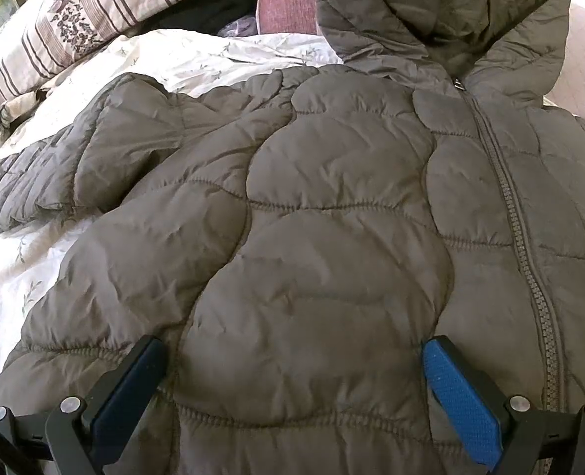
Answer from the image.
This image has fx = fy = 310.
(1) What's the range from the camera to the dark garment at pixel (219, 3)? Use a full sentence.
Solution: Seen from the camera, the dark garment at pixel (219, 3) lies at a depth of 40.6 centimetres.
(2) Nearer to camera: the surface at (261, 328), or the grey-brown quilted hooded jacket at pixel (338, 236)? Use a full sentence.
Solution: Depth-wise, of the surface at (261, 328) and the grey-brown quilted hooded jacket at pixel (338, 236), the nearer is the surface at (261, 328).
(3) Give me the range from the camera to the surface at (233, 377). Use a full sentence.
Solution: The range from the camera to the surface at (233, 377) is 9.2 centimetres.
